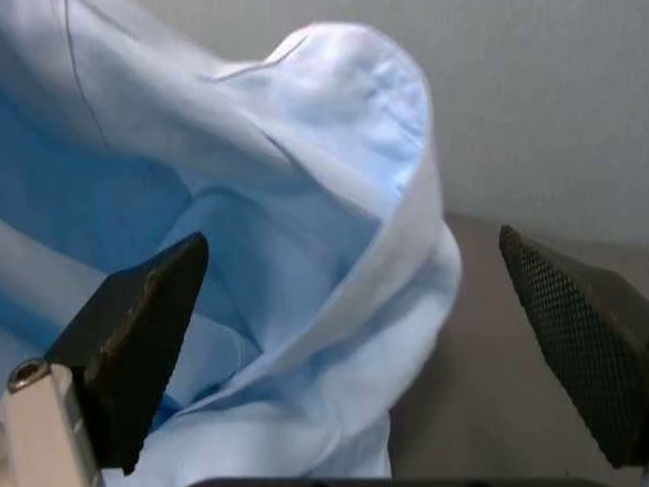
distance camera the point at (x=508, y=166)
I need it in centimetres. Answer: approx. 38.3 cm
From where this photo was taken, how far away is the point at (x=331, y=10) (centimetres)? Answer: approx. 37.5 cm
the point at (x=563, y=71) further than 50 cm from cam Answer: nope
